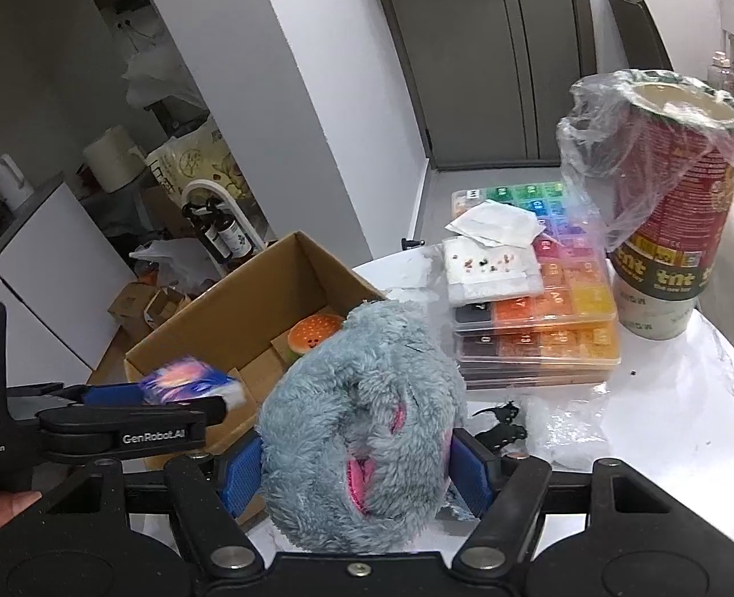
Along the camera's viewing axis, the surface at (339, 377) is 12 centimetres out.
Given the surface at (547, 389) and the surface at (78, 495), the farther one from the lens is the surface at (547, 389).
Of the surface at (541, 440) and the surface at (509, 263), the one farther from the camera is the surface at (509, 263).
The surface at (338, 254) appears at a camera distance of 114 centimetres.
In this image, the depth of the surface at (640, 379) is roughly 29 centimetres.
